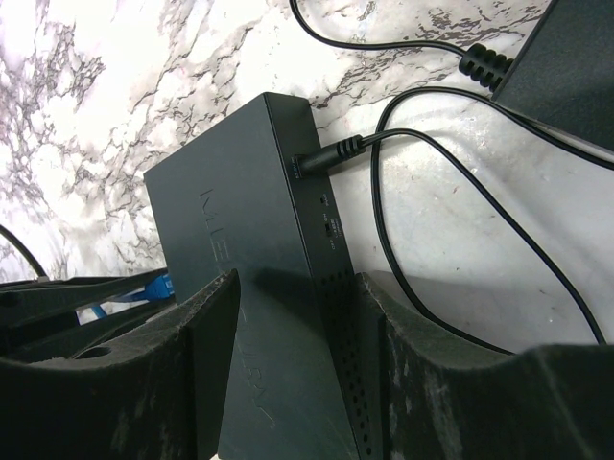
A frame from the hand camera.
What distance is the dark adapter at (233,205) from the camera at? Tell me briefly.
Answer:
0.155 m from the camera.
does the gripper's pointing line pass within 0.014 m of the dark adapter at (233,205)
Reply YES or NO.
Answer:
NO.
